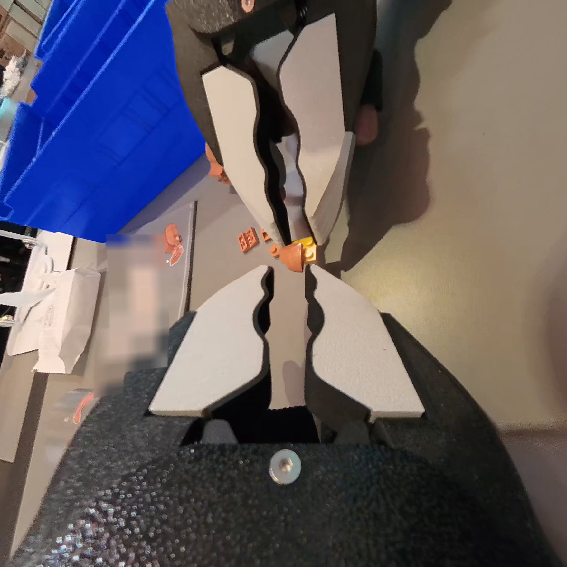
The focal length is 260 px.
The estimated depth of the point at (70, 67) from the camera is 13.8 inches.
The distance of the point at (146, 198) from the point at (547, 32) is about 14.0 inches.
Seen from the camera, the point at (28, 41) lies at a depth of 74.0 inches.
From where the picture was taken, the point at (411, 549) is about 1.5 inches away.
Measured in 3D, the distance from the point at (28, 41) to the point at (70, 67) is 100.2 inches.
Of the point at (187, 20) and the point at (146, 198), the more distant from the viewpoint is the point at (146, 198).
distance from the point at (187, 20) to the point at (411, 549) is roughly 7.5 inches
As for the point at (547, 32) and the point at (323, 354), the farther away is the point at (547, 32).
